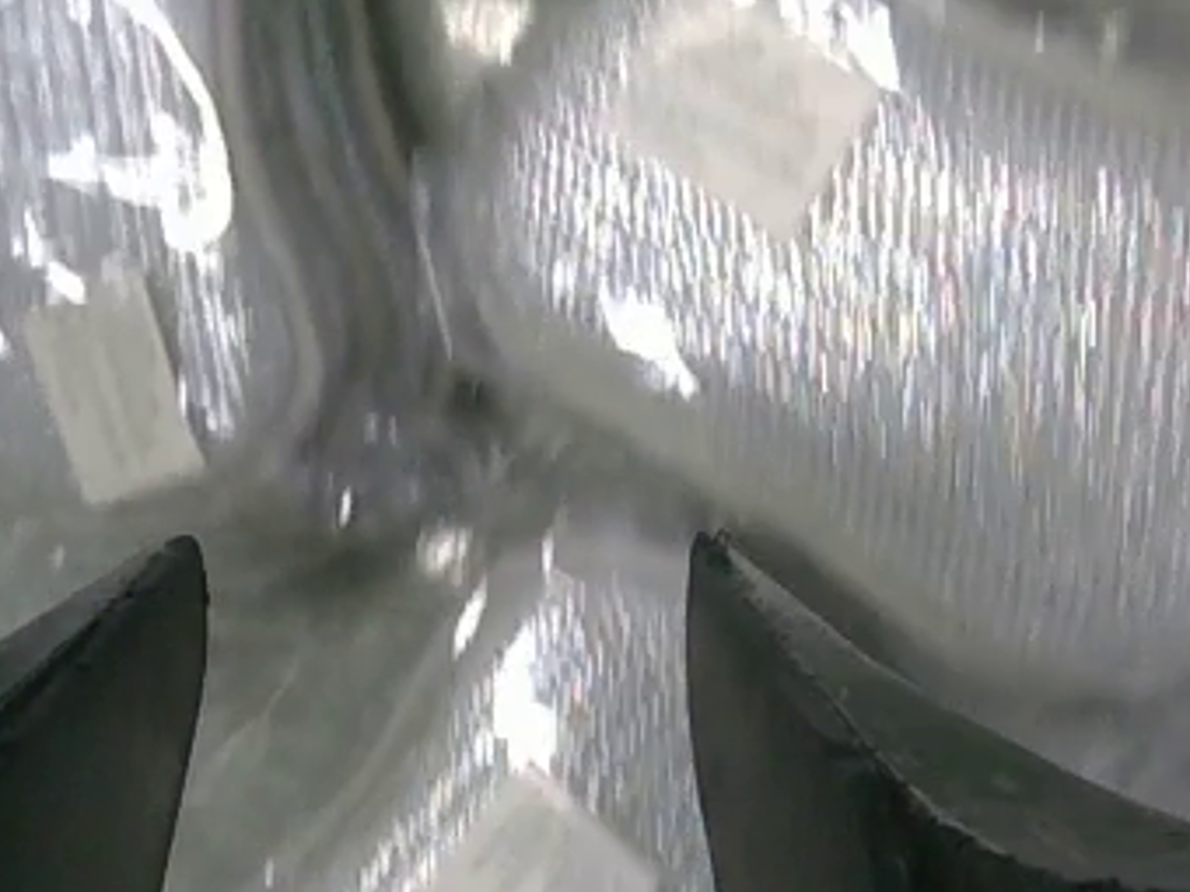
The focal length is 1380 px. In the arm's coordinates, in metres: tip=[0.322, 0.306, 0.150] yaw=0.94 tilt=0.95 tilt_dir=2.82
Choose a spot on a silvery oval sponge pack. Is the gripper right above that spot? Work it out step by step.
Silvery oval sponge pack: at (1069, 355)
Going straight down, the gripper lands at: (673, 526)
Error right in the image ≈ 0.063 m
Error up in the image ≈ 0.027 m
Image right, in the arm's axes = (cos(yaw), sin(yaw)) = (cos(0.94), sin(0.94)) = (0.590, 0.808)
Image up, in the arm's axes = (-sin(yaw), cos(yaw)) = (-0.808, 0.590)
Move = error right · image right + error up · image up = 0.063 · (0.590, 0.808) + 0.027 · (-0.808, 0.590) = (0.015, 0.067) m
Goal = tip + move = (0.322, 0.306) + (0.015, 0.067) = (0.337, 0.373) m
Length of the move = √(0.015² + 0.067²) = 0.069 m
Lined up (within 0.02 m)? 0.069 ≥ 0.02, so no
